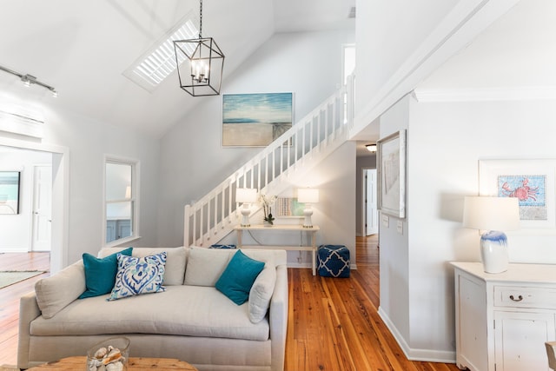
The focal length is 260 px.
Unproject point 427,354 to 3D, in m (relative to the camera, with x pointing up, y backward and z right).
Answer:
(-1.39, -2.14, 1.23)

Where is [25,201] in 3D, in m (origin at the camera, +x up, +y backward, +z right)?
(-0.33, -5.54, -5.37)

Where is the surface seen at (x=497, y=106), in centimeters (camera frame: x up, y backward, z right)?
(64, -212, 178)

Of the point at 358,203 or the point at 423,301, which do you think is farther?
the point at 358,203

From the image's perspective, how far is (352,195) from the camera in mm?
4473

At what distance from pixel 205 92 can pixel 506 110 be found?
4991mm

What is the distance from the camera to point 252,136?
17.8 ft

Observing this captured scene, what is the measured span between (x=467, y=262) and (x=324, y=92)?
165 inches

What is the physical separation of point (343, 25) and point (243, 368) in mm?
5853

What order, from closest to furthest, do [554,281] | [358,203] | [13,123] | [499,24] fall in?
[499,24] < [554,281] < [13,123] < [358,203]

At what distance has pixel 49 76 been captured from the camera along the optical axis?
109 inches

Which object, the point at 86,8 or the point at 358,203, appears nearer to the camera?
the point at 86,8

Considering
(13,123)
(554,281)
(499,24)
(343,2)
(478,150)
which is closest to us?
(499,24)

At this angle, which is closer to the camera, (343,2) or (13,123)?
(13,123)

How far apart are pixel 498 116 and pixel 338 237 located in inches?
115

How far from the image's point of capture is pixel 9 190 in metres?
5.51

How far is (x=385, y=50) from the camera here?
2531 mm

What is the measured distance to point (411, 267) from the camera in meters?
2.19

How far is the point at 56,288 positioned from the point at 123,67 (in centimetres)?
272

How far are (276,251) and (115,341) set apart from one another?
156 cm

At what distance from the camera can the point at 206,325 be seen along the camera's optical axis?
1.89m

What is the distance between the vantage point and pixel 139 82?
374 cm

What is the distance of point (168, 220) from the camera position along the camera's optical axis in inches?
216
